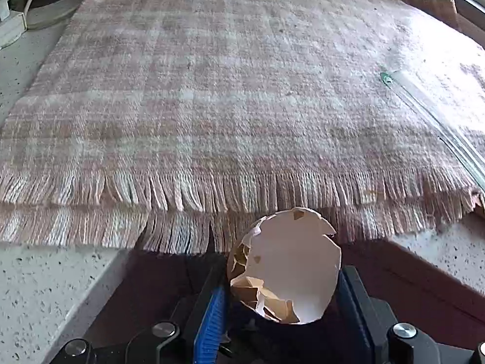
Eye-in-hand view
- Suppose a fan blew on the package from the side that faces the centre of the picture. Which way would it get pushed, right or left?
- Right.
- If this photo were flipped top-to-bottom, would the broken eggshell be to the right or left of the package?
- Left.
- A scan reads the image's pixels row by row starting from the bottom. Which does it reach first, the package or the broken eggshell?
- The broken eggshell.
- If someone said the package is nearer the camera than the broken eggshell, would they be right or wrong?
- Wrong.
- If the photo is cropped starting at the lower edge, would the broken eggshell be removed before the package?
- Yes.
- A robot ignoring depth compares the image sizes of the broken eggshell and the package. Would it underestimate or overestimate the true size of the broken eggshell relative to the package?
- Overestimate.
